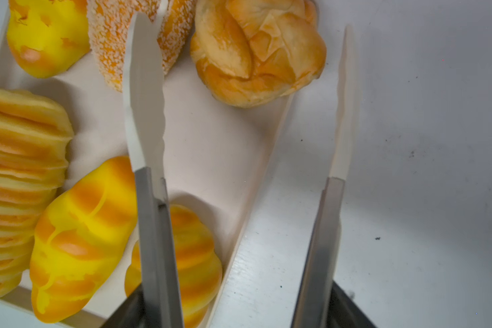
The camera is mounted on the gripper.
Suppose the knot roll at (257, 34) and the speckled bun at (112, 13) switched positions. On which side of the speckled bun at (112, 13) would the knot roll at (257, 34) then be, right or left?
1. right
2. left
2. left

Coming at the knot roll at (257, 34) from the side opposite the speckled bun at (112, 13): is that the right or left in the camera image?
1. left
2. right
2. right

